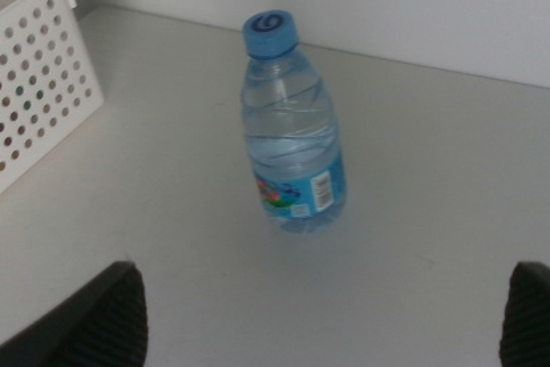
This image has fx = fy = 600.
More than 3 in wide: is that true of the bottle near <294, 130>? No.
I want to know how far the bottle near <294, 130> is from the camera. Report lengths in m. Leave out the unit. 0.385
